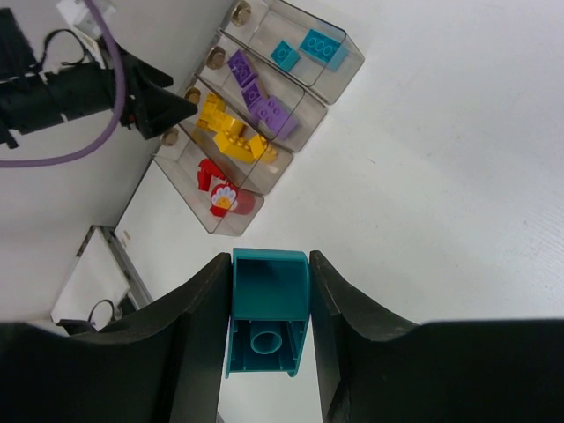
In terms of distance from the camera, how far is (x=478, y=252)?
348 millimetres

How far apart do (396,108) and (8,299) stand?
0.886 meters

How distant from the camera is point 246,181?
480mm

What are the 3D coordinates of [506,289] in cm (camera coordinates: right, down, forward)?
(21.4, 7.2, 33.0)

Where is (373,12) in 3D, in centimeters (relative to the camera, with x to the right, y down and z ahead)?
(11.9, -26.7, 45.7)

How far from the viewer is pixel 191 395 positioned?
79mm

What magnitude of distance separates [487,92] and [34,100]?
1.602ft

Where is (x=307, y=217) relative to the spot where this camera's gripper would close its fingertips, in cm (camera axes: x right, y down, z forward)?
(3.7, -1.5, 32.2)

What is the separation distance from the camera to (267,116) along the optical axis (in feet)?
1.560

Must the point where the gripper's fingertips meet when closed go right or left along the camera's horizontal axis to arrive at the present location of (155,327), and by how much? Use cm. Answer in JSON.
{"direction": "left", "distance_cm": 2.2}

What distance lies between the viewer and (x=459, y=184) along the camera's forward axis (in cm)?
36.7

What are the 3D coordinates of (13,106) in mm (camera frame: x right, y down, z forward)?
(-288, -115, 366)

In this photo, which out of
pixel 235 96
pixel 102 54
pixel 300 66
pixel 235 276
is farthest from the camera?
pixel 235 96

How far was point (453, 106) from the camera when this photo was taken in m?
0.383

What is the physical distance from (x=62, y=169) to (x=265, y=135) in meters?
0.468

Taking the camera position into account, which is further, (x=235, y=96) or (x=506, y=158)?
(x=235, y=96)

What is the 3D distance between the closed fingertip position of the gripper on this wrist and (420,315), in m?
0.284

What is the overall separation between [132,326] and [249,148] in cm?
45.9

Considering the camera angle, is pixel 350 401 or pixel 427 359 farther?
pixel 350 401

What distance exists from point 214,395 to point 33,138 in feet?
2.294

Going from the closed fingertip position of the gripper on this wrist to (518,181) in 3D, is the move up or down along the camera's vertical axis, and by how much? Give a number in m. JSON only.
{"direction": "up", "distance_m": 0.051}

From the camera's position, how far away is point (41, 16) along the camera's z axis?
52.9 centimetres

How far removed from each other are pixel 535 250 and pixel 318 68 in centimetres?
35.1

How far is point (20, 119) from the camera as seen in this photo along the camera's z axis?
1.233ft

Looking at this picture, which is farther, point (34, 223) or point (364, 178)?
point (34, 223)

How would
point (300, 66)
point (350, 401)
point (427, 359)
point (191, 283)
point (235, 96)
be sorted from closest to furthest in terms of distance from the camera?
point (427, 359), point (350, 401), point (191, 283), point (300, 66), point (235, 96)

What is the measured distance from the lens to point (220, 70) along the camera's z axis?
58.3 centimetres
